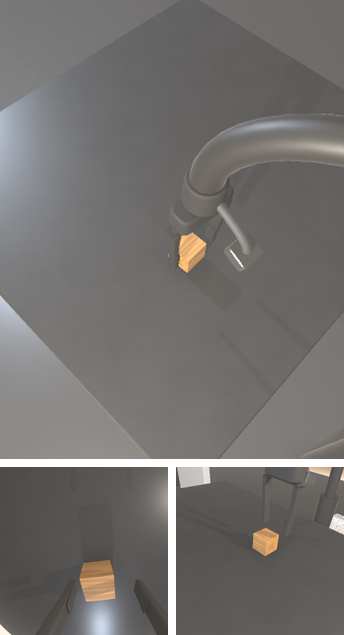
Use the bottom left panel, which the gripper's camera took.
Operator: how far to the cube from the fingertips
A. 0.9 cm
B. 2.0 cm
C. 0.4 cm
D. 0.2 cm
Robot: B
